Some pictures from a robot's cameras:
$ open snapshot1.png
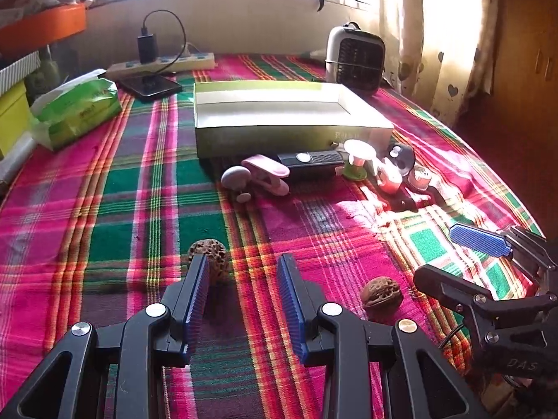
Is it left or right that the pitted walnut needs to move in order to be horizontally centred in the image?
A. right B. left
B
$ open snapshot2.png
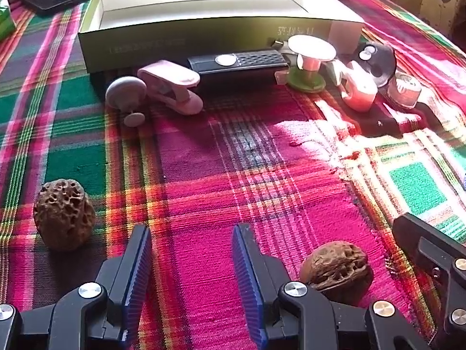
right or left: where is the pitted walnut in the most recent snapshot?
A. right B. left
B
